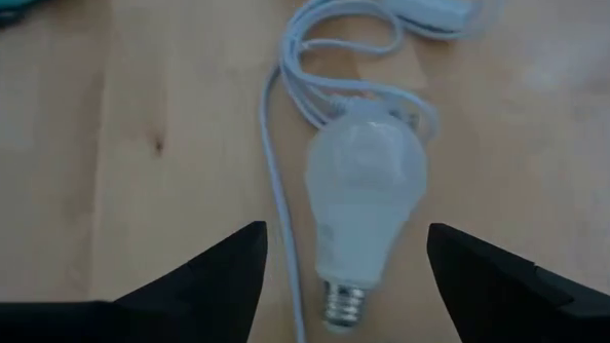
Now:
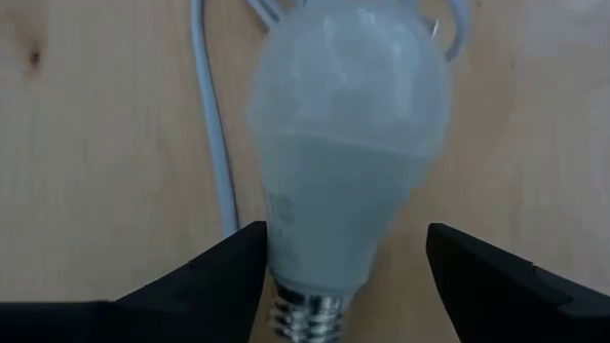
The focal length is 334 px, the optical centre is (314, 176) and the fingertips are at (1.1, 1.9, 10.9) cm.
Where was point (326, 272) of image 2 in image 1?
[359, 269]
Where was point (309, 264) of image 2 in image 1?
[344, 264]
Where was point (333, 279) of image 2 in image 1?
[364, 274]
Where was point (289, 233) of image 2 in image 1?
[330, 246]
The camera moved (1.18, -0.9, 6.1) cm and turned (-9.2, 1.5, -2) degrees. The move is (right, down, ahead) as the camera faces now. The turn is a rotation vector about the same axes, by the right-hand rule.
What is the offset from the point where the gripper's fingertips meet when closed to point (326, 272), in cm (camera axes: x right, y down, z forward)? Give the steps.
Match in image 1: (359, 269)
Lens distortion: small
With the camera's turn undone = (359, 269) rotated by (9.2, -1.5, 2) degrees = (347, 214)
Shift in y = 214 - 272 = -58 px
Pixels from centre = 214 - 176 = 38 px
Depth = (focal length × move down - pixels from centre × move ahead) / shift = (334 × (-0.9) - 38 × 6.1) / (-58) = (-300.6 - 231.8) / (-58) = -532.4 / (-58) = 9.2 cm
Right of the camera = (x - centre x) × depth / focal length = (326 - 314) × 9.2 / 334 = 0.3 cm
Down from the camera = (y - centre y) × depth / focal length = (272 - 176) × 9.2 / 334 = 2.6 cm
Offset = (right, down, depth) - fingertips = (0.3, 2.6, 9.2) - (1.1, 1.9, 10.9) = (-0.8, 0.7, -1.7) cm
If I closed now, would that point be between the fingertips? yes
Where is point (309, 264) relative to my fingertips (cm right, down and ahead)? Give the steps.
Match in image 1: (344, 264)
Lens distortion: small
With the camera's turn undone = (344, 264) rotated by (9.2, -1.5, 2) degrees = (332, 209)
Shift in y = 209 - 264 = -55 px
Pixels from centre = 209 - 176 = 33 px
Depth = (focal length × move down - pixels from centre × move ahead) / shift = (334 × (-0.9) - 33 × 6.1) / (-55) = (-300.6 - 201.3) / (-55) = -501.9 / (-55) = 9.1 cm
Right of the camera = (x - centre x) × depth / focal length = (309 - 314) × 9.1 / 334 = -0.1 cm
Down from the camera = (y - centre y) × depth / focal length = (264 - 176) × 9.1 / 334 = 2.4 cm
Offset = (right, down, depth) - fingertips = (-0.1, 2.4, 9.1) - (1.1, 1.9, 10.9) = (-1.2, 0.5, -1.8) cm
If I closed now, would that point be between the fingertips? yes
